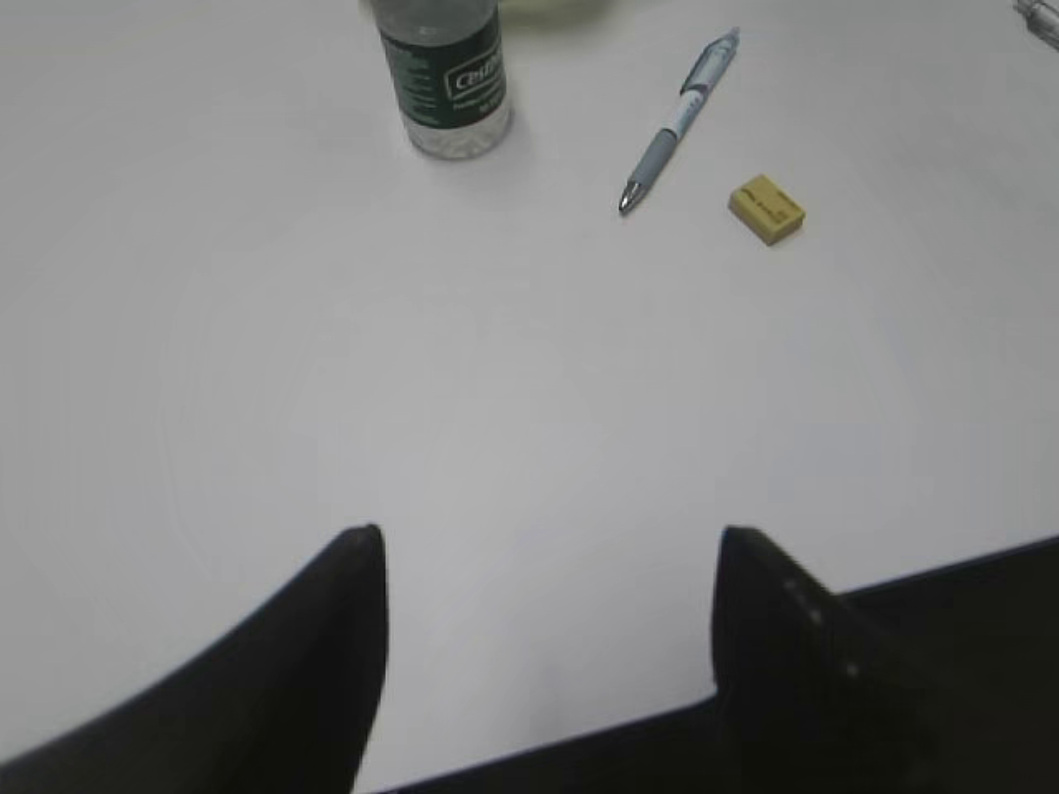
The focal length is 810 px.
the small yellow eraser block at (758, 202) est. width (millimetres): 24
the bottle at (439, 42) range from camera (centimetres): 37.1
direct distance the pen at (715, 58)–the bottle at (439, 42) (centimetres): 16.8
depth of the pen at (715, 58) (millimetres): 454
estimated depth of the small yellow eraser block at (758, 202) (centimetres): 40.3
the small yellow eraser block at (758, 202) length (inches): 1.3
